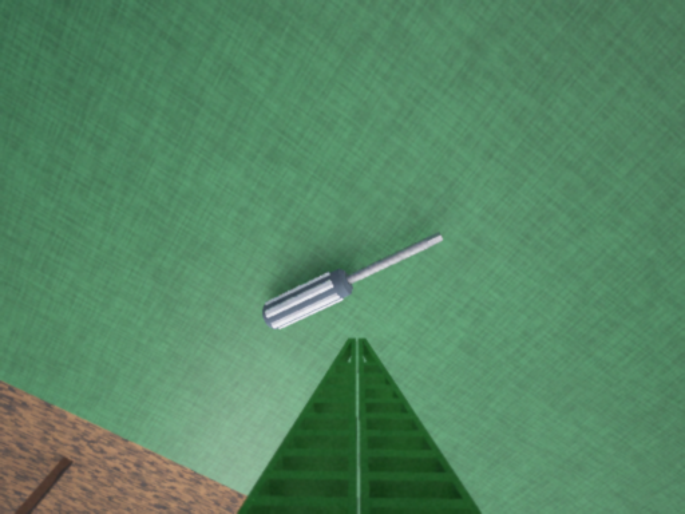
- Work out how far left or right the screwdriver is from the claw. I need it in centimeters.
= left by 1.8
- Looking at this frame, should the TCP go left to align with the spot at pixel [618, 135]? Yes or no?
= No
- Determine whether the spot at pixel [650, 301] is within 20 cm of the end-effector fingertips. Yes or no?
= No
- The screwdriver is how far from the camera, in centimeters? Number only.
= 24.5
- How far vertically does the spot at pixel [196, 174] sit from the gripper's forward line, in the gripper's own frame, in centimeters?
= up by 7.2
- What's the sideways correction so the jaws line up with the spot at pixel [196, 174], in centimeters?
= left by 11.3
- How much farther forward along the gripper's axis is the spot at pixel [618, 135] than the fingertips, in centimeters? Number only.
= 9.9
- Tell me whether the jaws would still fall short of the spot at pixel [196, 174] once pushed 4 cm along their axis. Yes or no?
= Yes
